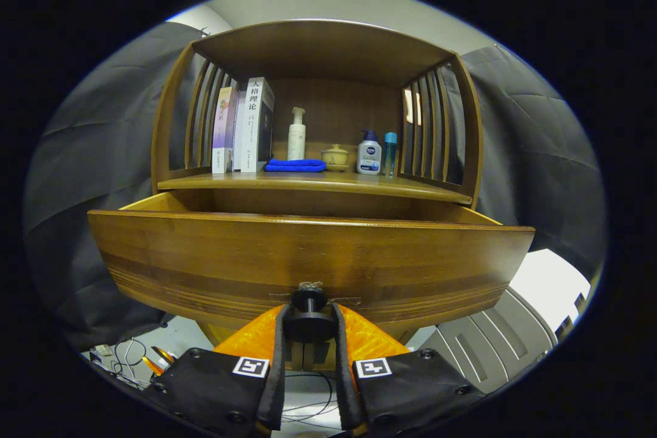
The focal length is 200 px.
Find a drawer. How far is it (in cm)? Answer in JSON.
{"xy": [311, 263], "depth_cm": 13.4}
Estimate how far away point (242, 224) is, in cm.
12.4
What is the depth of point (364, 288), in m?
0.143
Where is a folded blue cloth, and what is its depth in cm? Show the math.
Location: (295, 165)
Endpoints: (265, 165), (326, 166)
Size in the image = √((326 − 265)² + (166 − 165)²) = 61 px
Real size ≈ 13.4 cm
Depth = focal length × real size ÷ size in the image = 200 × 13.4 ÷ 61 = 43.9 cm
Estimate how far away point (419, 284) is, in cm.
14.3
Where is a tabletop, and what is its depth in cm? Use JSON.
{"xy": [317, 182], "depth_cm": 25.8}
